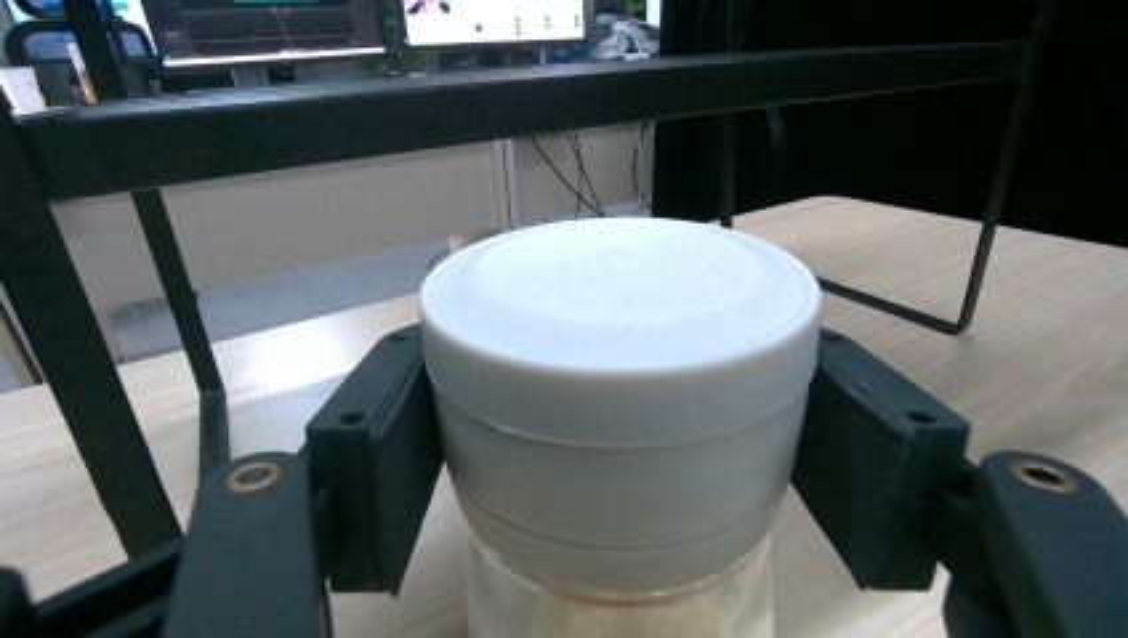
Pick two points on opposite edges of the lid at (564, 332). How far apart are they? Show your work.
True size ~ 5.0 cm
Edge pixels: (424, 332), (815, 332)
Size in the image = 815 - 424 = 391 px
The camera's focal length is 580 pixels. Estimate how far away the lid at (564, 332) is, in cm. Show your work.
Distance = focal length * true size / size in the image = 580 * 5.0 / 391 = 7.4 cm
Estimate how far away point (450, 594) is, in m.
0.197
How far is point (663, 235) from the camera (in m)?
0.098
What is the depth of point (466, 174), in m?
1.404
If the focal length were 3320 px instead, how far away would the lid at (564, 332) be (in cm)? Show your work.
Distance = focal length * true size / size in the image = 3320 * 5.0 / 391 = 42.5 cm
